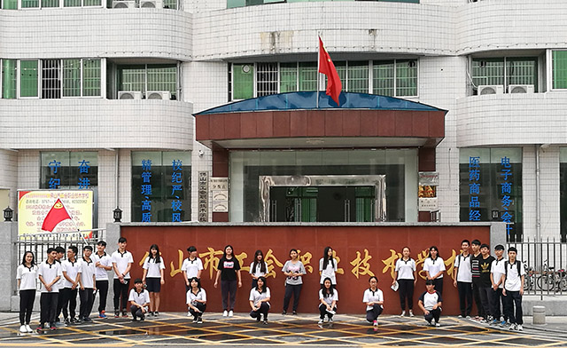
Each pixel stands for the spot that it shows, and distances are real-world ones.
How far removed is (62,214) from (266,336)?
12.3 m

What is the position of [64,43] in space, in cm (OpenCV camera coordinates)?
(-691, -412, 2480)

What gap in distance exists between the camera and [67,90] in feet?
81.7

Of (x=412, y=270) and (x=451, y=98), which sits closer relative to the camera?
(x=412, y=270)

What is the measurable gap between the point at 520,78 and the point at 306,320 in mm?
12116

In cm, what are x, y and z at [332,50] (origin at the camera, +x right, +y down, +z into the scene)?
(148, -373, 2375)

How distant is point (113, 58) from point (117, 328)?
1201cm

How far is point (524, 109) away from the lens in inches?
909

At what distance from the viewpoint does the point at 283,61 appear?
81.8ft

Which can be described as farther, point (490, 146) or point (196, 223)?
point (490, 146)

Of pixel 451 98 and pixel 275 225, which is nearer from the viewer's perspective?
pixel 275 225

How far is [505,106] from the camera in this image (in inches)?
913

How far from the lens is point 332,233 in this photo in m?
17.0

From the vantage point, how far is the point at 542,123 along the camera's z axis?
75.6ft

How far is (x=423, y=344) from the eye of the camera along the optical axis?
42.7 ft

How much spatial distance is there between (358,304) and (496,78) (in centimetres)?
1064

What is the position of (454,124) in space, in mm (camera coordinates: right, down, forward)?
(5248, -1513, 24203)

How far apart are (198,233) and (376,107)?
6.29m

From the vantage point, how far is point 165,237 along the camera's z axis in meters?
17.4

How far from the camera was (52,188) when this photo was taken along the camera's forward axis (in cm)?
2506

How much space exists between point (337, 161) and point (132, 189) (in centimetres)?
657
